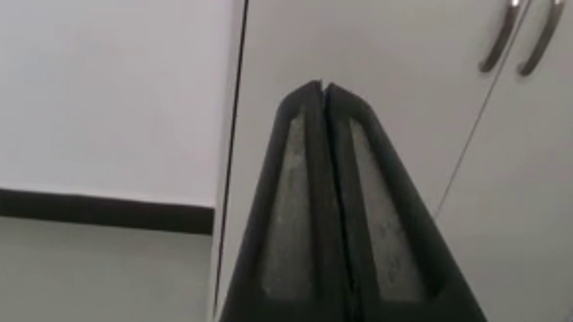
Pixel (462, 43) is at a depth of 64.6 cm.
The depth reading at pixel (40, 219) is 127.4 cm.
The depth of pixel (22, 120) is 111.0 cm.
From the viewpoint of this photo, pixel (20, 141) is 114.6 cm away.
